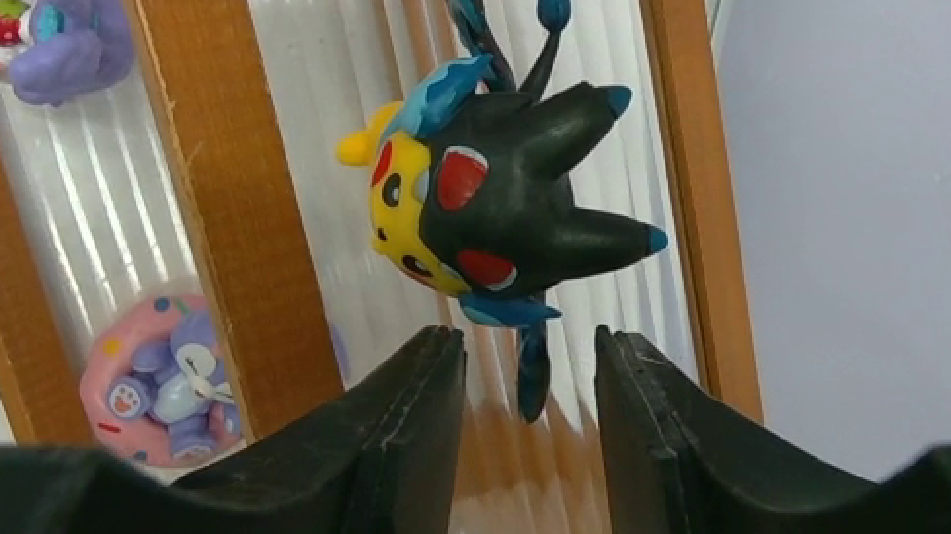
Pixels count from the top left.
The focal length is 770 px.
the purple toy located at <57, 34> forward separation from the gripper tips along the gripper's pointing direction = 3.0 inches.
left/right shift for the purple toy located at <57, 34> = Left 4.7 inches.
